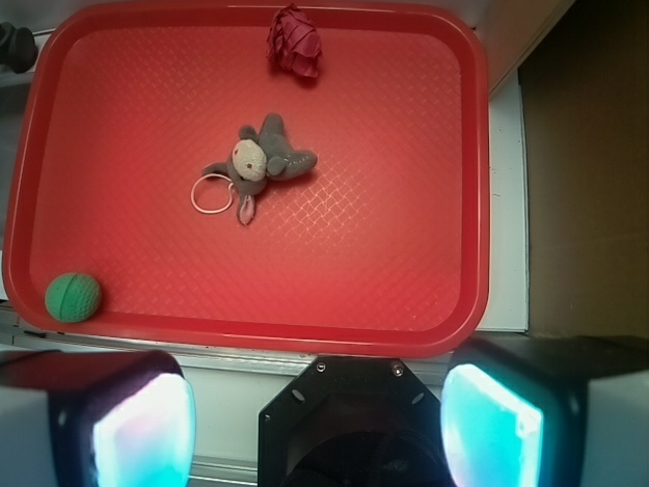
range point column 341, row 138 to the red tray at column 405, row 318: 16.7 cm.
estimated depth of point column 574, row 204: 26.0 cm.
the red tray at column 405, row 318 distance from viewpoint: 29.4 cm.
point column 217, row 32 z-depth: 31.5 cm.
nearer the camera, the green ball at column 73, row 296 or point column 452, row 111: The green ball at column 73, row 296.
